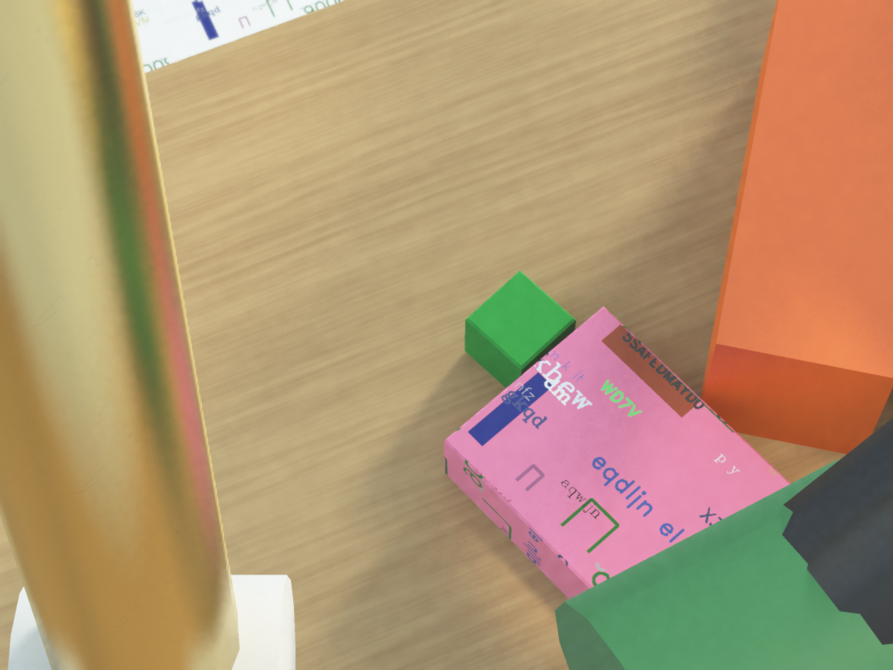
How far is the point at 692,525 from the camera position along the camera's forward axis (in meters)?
0.681

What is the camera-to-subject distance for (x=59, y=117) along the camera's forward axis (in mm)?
340

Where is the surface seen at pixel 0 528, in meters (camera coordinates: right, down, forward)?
(-0.147, 0.064, 0.711)

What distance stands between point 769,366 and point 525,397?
8.0 centimetres

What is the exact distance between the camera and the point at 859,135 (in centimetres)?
70.2

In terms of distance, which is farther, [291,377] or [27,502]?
[291,377]

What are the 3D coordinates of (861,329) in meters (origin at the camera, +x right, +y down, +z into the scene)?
(0.129, -0.002, 0.672)

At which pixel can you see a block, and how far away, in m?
(516, 329), 0.713 m

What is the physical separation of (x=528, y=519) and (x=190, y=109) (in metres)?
0.209

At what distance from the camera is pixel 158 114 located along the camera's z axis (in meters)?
0.780

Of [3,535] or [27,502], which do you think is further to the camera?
[3,535]

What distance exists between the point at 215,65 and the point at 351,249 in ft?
0.303

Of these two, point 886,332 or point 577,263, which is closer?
point 886,332

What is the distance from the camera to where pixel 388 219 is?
0.761 m

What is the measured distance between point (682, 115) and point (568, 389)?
5.23 inches

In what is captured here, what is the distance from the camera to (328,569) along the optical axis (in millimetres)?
705

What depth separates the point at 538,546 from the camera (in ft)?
2.257

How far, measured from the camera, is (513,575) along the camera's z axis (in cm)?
70.4
